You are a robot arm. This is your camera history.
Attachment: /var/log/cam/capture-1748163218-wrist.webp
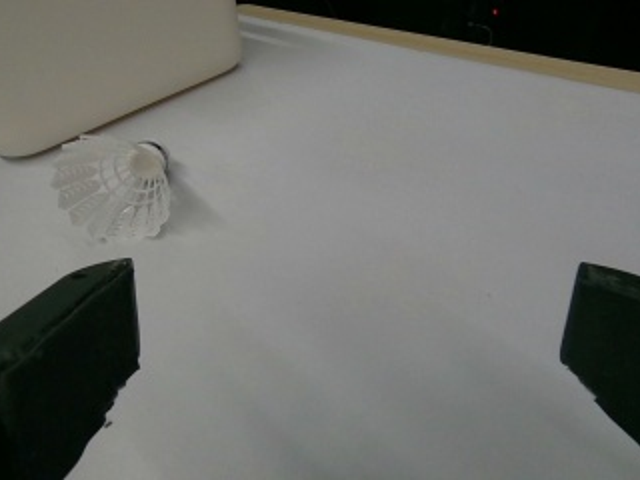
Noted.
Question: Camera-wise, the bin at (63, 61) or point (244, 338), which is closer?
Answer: point (244, 338)

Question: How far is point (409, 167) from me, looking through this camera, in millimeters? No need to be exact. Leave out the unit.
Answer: 280

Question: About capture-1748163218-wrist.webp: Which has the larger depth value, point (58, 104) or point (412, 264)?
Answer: point (58, 104)

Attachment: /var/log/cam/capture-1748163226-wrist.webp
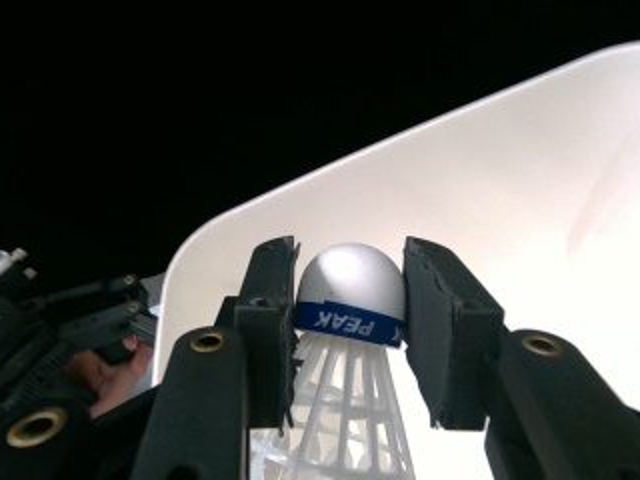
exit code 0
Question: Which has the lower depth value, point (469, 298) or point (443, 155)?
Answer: point (469, 298)

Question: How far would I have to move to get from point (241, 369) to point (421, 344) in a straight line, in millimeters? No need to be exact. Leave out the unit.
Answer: 40

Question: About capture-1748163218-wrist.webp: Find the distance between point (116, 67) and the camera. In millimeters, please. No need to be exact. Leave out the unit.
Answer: 338

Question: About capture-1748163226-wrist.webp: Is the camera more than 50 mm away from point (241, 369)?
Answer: yes

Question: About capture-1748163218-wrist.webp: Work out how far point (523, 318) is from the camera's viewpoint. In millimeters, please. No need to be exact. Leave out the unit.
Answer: 183

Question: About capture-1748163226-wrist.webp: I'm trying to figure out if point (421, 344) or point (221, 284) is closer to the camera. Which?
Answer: point (421, 344)

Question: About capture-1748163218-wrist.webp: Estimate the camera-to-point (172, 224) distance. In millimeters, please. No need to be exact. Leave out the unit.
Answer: 256

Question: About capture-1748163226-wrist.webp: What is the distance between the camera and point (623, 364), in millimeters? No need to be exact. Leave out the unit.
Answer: 261

